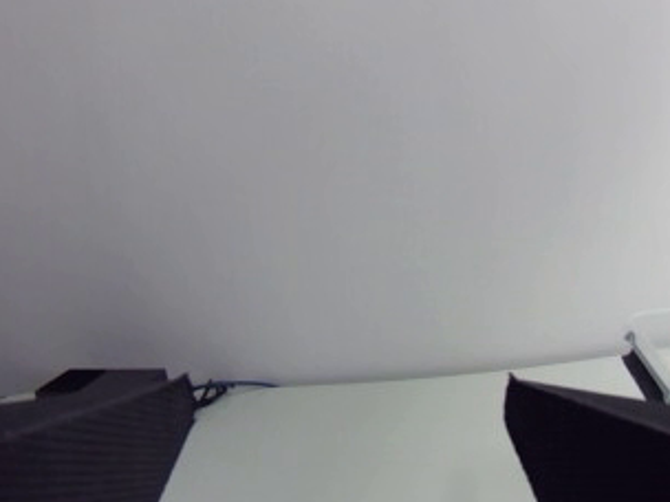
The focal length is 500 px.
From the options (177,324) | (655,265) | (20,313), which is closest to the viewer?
(655,265)

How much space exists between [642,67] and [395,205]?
17.70 inches

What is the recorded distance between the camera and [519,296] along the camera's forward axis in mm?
730

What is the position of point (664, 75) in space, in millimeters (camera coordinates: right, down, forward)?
(505, -274, 615)

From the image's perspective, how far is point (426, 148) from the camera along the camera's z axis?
2.343ft

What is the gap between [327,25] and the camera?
70.1 centimetres

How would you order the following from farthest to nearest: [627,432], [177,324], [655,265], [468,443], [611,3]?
[177,324] > [655,265] > [611,3] > [468,443] > [627,432]

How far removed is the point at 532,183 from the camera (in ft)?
2.275

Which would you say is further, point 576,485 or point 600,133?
point 600,133

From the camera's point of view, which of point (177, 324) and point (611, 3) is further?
point (177, 324)

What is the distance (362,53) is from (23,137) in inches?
26.84

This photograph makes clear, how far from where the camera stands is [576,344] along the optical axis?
72.5cm

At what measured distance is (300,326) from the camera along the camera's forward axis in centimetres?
80.8

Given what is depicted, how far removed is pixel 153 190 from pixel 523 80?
2.035ft

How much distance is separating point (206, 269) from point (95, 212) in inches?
9.69

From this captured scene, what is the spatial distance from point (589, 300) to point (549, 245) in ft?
0.371

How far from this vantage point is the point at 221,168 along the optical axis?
779 millimetres

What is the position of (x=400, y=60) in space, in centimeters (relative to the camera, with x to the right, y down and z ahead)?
(9.4, -28.1, 69.3)

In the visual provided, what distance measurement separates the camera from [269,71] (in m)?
0.732

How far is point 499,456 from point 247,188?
0.535 m

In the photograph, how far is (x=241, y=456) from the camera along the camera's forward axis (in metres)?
0.618

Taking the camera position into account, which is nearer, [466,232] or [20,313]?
[466,232]

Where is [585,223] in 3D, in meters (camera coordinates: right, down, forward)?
(0.377, -0.043, 0.688)
